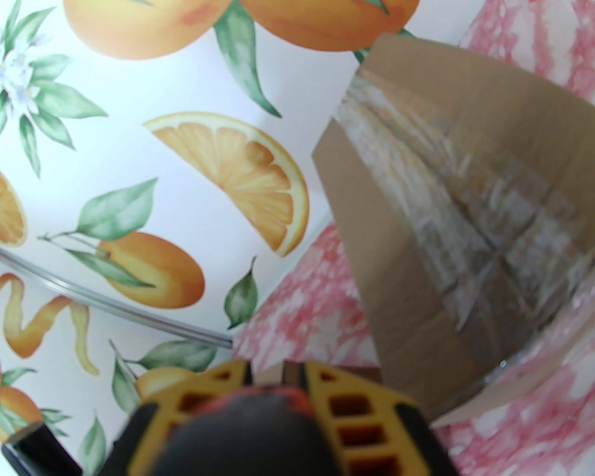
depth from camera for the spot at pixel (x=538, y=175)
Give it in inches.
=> Approximately 2.7 in.
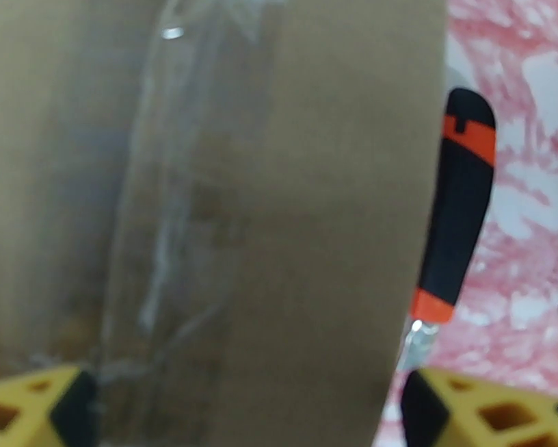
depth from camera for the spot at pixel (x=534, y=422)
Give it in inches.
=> Approximately 2.5 in.
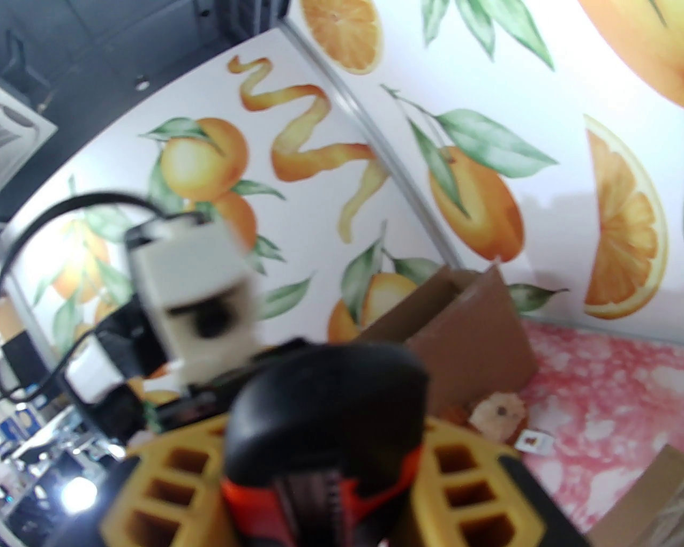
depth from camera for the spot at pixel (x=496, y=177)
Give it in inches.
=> Approximately 22.7 in.
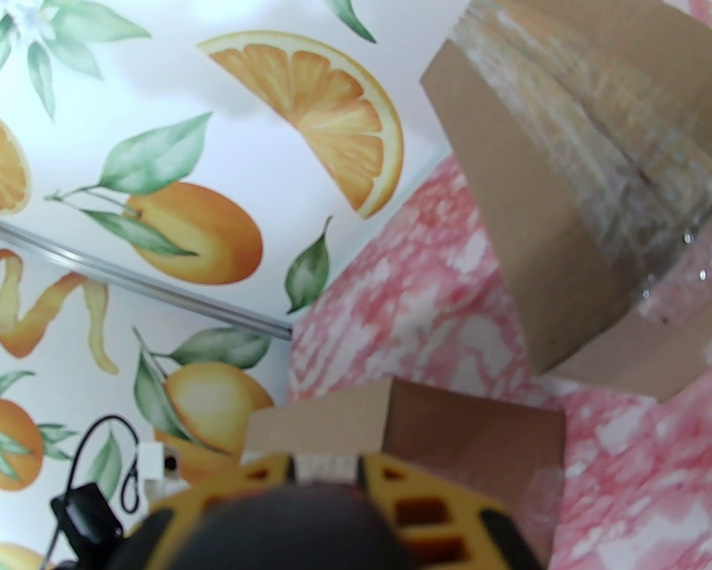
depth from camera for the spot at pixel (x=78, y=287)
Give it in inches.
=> Approximately 27.8 in.
